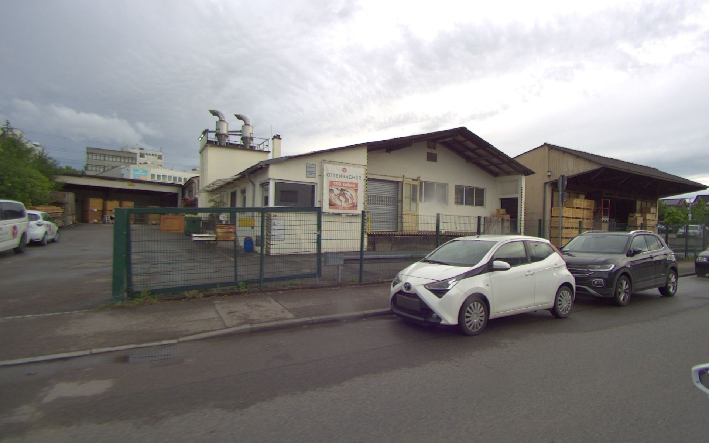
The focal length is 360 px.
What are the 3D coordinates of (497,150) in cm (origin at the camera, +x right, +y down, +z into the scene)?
(850, -431, 2198)

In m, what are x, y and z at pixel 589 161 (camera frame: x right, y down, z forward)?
(15.40, -4.00, 24.10)

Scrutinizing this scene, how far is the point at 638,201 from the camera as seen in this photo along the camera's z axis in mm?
33812

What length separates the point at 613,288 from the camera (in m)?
7.57

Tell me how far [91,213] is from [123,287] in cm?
4081

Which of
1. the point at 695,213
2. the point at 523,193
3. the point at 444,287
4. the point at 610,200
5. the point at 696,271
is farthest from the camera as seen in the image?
the point at 695,213

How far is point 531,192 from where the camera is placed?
27528 mm

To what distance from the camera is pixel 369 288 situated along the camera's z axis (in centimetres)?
815

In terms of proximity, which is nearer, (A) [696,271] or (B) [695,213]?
(A) [696,271]

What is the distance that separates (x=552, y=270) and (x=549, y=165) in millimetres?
23110

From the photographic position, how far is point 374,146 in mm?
18638

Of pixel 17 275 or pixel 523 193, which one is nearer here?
pixel 17 275

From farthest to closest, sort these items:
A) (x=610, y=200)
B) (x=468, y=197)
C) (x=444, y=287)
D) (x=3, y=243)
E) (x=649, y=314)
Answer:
(x=610, y=200) → (x=468, y=197) → (x=3, y=243) → (x=649, y=314) → (x=444, y=287)

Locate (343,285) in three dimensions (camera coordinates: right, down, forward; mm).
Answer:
(-315, 1381, 8469)

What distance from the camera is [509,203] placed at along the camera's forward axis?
80.5ft

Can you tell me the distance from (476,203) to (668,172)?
22.5 m

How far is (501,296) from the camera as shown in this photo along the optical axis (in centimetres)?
579

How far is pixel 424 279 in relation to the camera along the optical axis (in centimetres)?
559

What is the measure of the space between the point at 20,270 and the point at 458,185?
2137cm

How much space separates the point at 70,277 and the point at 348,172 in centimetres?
1111

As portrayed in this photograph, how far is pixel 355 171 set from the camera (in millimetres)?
17076

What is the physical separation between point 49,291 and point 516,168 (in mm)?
23848

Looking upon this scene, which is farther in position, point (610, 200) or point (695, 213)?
point (695, 213)
